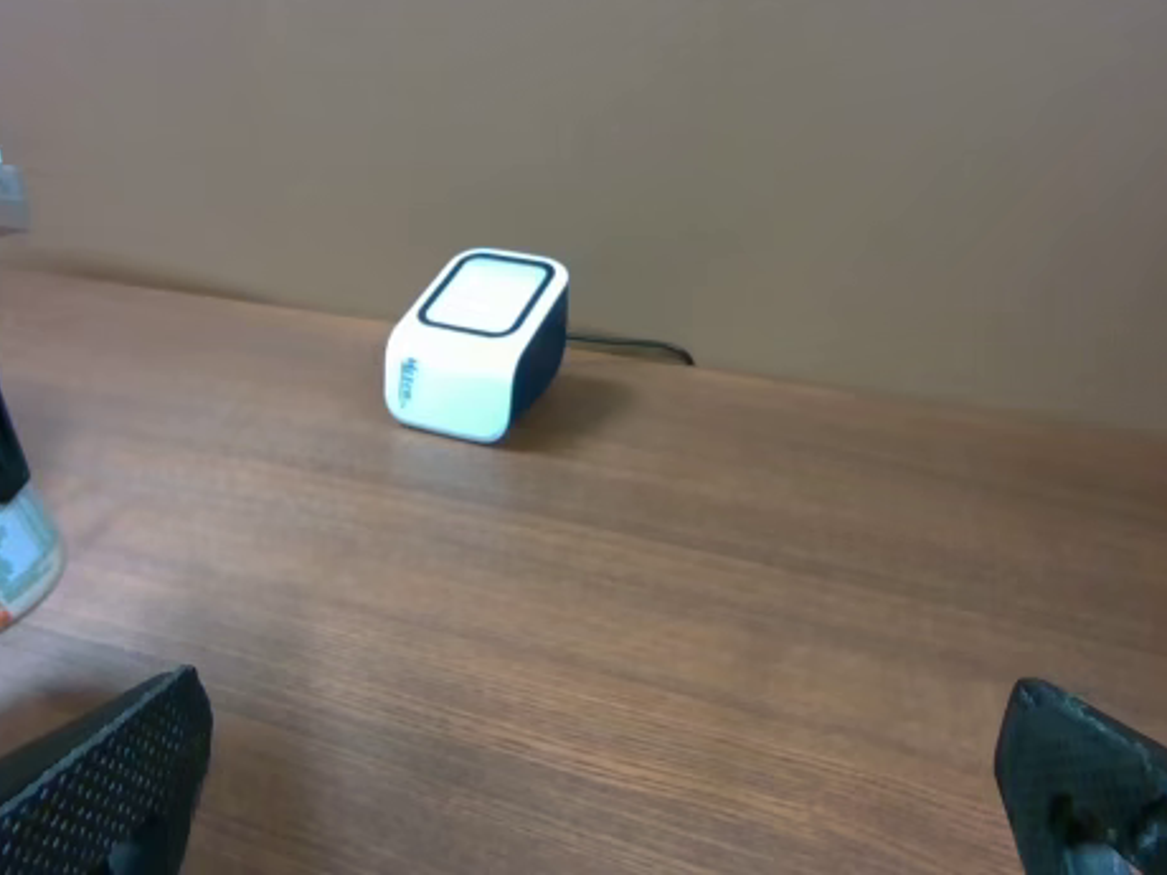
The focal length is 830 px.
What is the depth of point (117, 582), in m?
0.382
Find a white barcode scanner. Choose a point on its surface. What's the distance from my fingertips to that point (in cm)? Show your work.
Where the fingertips would meet: at (602, 717), depth ≈ 9.5 cm
White barcode scanner: at (478, 338), depth ≈ 50.3 cm
Forward = object depth - fingertip depth = 50.3 - 9.5 = 40.8 cm
Right of the fingertips ≈ -7.7 cm
Down from the fingertips ≈ -8.2 cm
Straight-line distance = √(forward² + right² + down²) = √(40.8² + (-7.7)² + (-8.2)²) = 42.3 cm
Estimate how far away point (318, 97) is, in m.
0.621
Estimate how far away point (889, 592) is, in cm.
40.0
